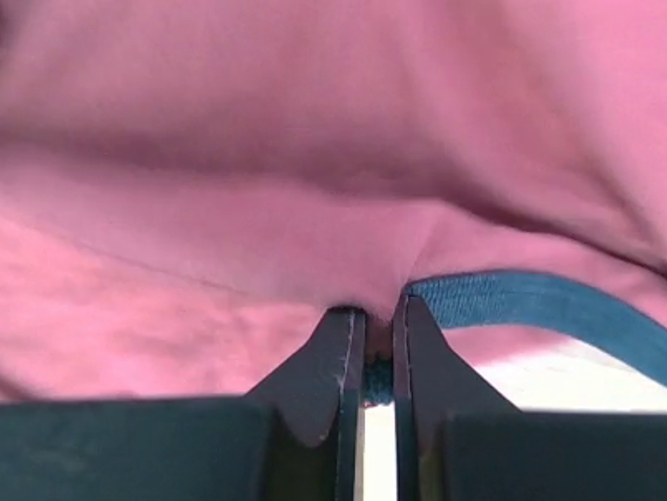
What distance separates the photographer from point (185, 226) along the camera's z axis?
0.181 meters

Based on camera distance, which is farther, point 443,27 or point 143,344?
point 143,344

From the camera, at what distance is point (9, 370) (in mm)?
202

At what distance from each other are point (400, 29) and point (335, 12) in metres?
0.018

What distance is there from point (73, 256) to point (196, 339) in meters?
0.042

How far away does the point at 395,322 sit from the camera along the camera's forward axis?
0.151 m

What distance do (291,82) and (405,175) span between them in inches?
1.61

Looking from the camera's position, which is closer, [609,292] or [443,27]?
[443,27]

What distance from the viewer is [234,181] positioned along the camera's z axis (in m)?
0.185

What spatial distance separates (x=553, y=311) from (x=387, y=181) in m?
0.062

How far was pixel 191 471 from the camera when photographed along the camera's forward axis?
1.46 inches

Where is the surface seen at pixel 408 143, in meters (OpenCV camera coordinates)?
(0.021, -0.030, 0.182)

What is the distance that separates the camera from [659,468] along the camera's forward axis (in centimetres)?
3.2

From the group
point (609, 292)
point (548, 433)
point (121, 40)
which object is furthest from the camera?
point (609, 292)

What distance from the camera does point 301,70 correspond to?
0.176m

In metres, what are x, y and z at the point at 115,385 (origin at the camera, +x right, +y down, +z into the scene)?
(-0.066, 0.041, 0.204)

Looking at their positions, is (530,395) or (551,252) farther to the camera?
(530,395)

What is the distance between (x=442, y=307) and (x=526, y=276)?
0.027 meters

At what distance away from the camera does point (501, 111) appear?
0.589 feet

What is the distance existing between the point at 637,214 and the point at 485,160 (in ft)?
0.163

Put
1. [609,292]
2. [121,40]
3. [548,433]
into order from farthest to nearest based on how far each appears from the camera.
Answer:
[609,292] > [121,40] > [548,433]

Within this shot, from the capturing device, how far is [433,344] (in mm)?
111

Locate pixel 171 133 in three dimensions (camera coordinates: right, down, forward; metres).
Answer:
(-0.044, -0.032, 0.180)
